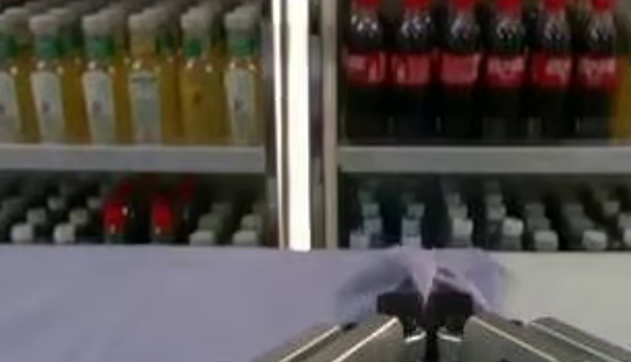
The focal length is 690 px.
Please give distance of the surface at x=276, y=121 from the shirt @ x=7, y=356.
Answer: 56.1 cm
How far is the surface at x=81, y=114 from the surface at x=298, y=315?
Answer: 76.5 cm
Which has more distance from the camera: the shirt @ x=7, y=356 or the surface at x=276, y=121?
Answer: the surface at x=276, y=121
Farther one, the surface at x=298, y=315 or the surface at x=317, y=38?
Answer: the surface at x=317, y=38
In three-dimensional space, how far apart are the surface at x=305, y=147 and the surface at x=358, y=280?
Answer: 50.7 cm
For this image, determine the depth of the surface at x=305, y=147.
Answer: 95.8 cm
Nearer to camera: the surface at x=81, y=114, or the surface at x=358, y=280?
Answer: the surface at x=358, y=280
